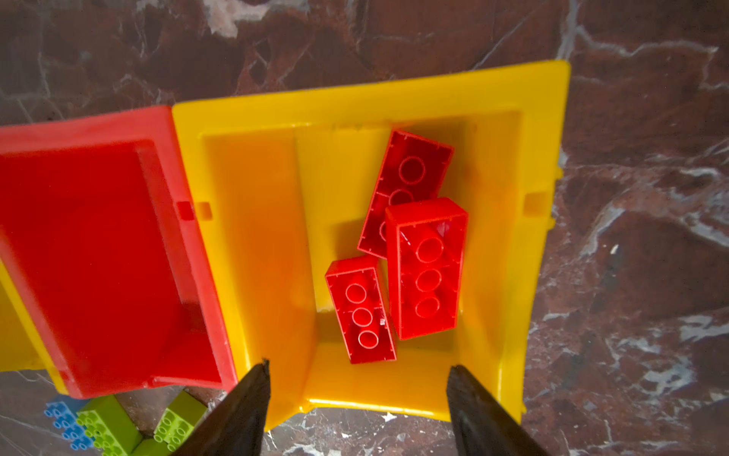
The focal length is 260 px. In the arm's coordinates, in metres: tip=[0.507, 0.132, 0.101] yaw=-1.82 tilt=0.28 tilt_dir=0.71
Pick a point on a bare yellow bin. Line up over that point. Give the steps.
Bare yellow bin: at (294, 190)
Spot straight below the gripper: (377, 284)
Gap right in the picture ≈ -0.052 m
Gap up in the picture ≈ 0.051 m
Picture right, in the arm's axes = (cos(yaw), sin(yaw)) = (cos(-1.82), sin(-1.82)) = (-0.247, -0.969)
Picture up, in the arm's axes = (-sin(yaw), cos(yaw)) = (0.969, -0.247)
Move = gap right × picture right + gap up × picture up = -0.052 × (-0.247, -0.969) + 0.051 × (0.969, -0.247) = (0.062, 0.038) m
Goal = tip + move = (0.507, 0.132) + (0.062, 0.038) = (0.569, 0.170) m
Distance to move = √(0.062² + 0.038²) = 0.073 m
Already lined up (within 0.02 m)? 0.073 ≥ 0.02, so no
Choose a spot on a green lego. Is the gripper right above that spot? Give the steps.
Green lego: at (104, 418)
Spot straight below the gripper: (377, 284)
Gap right in the picture ≈ -0.291 m
Gap up in the picture ≈ -0.190 m
Picture right, in the arm's axes = (cos(yaw), sin(yaw)) = (cos(-1.82), sin(-1.82)) = (-0.247, -0.969)
Picture up, in the arm's axes = (-sin(yaw), cos(yaw)) = (0.969, -0.247)
Move = gap right × picture right + gap up × picture up = -0.291 × (-0.247, -0.969) + (-0.190) × (0.969, -0.247) = (-0.112, 0.329) m
Goal = tip + move = (0.507, 0.132) + (-0.112, 0.329) = (0.395, 0.461) m
Distance to move = √((-0.112)² + 0.329²) = 0.348 m
Lined up (within 0.02 m)? 0.348 ≥ 0.02, so no
